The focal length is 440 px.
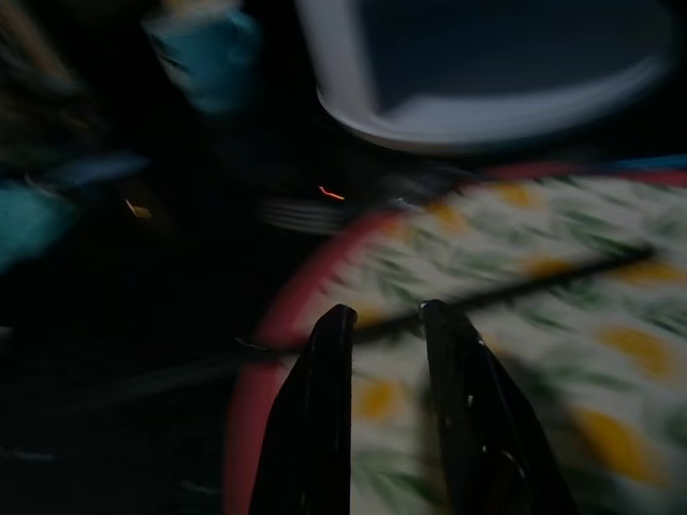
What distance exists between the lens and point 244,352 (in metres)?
0.196

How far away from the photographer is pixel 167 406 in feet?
0.609

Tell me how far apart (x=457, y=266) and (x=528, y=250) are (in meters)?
0.029

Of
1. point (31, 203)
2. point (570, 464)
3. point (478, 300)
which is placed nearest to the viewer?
point (570, 464)

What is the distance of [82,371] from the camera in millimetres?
214

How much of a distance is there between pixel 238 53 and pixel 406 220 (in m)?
0.264

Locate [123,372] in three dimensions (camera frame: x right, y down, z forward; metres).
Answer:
(-0.107, 0.055, 0.206)

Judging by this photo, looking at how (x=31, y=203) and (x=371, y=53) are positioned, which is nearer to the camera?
(x=371, y=53)

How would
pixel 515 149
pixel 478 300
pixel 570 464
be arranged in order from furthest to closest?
1. pixel 515 149
2. pixel 478 300
3. pixel 570 464

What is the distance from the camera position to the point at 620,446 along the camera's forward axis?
4.84 inches

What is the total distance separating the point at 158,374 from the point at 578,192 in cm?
20.4

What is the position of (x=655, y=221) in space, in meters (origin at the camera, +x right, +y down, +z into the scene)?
(0.117, -0.014, 0.166)

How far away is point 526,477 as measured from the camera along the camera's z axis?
0.063 m

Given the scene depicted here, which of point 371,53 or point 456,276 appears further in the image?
point 371,53

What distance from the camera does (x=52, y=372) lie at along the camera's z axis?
0.218m

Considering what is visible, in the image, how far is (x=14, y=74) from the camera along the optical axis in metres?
0.424

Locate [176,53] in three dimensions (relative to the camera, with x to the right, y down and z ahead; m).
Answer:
(-0.150, -0.177, 0.378)

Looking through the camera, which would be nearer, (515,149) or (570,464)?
(570,464)

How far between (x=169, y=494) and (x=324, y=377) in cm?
11.8

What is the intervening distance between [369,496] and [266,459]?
0.076m

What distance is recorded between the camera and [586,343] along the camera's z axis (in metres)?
0.145

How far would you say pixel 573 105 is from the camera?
0.788 feet

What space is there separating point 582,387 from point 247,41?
0.360m
